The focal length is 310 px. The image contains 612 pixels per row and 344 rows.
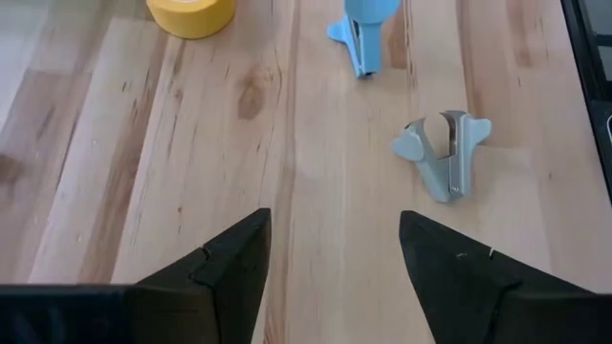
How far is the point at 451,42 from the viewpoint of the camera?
0.803ft

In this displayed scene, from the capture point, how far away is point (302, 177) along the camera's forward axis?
201 mm

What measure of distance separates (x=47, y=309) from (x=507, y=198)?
238 mm

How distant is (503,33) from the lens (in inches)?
9.92

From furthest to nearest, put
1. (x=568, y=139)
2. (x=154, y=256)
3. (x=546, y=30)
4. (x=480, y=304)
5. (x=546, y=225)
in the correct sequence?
1. (x=546, y=30)
2. (x=568, y=139)
3. (x=546, y=225)
4. (x=154, y=256)
5. (x=480, y=304)

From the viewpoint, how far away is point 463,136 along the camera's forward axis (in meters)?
0.193

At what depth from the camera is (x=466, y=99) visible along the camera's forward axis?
0.751 ft

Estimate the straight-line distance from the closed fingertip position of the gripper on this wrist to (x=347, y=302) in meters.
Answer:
0.091

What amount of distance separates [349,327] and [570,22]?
0.306m

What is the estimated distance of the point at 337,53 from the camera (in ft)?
0.764

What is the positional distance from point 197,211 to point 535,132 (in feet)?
0.797

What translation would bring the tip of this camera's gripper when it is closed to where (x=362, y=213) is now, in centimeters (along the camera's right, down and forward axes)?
(2.5, 0.6, 8.7)

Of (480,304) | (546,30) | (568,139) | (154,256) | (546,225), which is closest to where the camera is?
(480,304)

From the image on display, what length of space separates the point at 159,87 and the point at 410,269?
0.200 metres

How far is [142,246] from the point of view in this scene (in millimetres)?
181

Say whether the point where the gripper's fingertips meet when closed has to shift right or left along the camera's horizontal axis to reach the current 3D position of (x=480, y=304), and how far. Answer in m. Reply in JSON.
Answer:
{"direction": "right", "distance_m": 0.026}

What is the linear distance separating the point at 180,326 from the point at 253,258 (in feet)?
0.124

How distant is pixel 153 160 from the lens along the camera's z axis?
197 millimetres

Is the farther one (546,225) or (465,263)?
(546,225)

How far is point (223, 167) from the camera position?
199 millimetres

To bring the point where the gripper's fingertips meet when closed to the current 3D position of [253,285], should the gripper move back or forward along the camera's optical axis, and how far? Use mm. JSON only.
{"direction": "back", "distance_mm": 26}

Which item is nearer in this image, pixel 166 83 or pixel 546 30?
pixel 166 83

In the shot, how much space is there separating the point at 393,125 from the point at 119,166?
7.22 inches

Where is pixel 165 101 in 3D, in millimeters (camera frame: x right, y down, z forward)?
(-97, -50, 210)

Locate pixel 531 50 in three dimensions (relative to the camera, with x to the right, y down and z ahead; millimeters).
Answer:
(181, -101, 249)

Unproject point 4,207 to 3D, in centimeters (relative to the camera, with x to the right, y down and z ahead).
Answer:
(-18.0, 2.0, 18.1)
